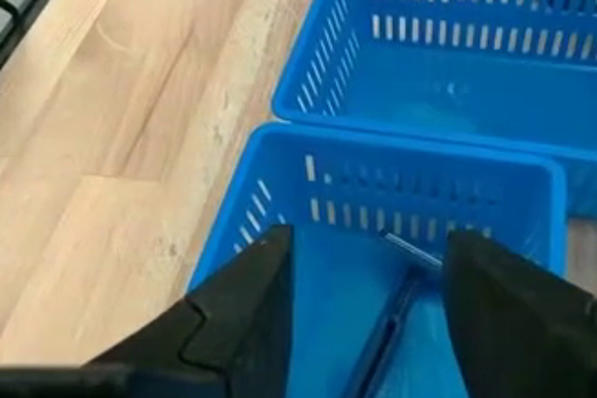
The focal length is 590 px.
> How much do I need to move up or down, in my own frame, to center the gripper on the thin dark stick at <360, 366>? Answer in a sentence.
Looking through the wrist camera, the vertical separation between the gripper's forward line and the thin dark stick at <360, 366> is 0.095 metres down.
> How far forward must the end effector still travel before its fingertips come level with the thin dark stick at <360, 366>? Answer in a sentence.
Measured along the approach axis, the fingertips are short of the thin dark stick at <360, 366> by 0.076 metres.
